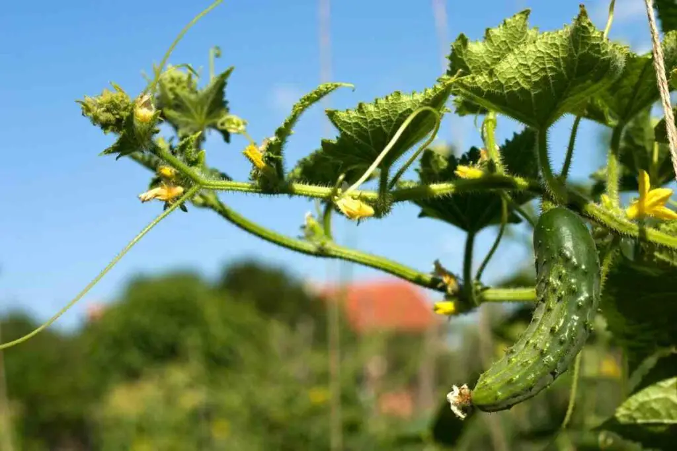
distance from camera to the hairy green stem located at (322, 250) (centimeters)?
67.0

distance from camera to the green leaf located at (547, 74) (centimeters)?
58.2

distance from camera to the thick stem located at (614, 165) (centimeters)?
63.9

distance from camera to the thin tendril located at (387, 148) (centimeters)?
59.1

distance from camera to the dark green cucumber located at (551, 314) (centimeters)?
55.2

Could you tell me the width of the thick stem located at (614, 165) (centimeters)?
0.6

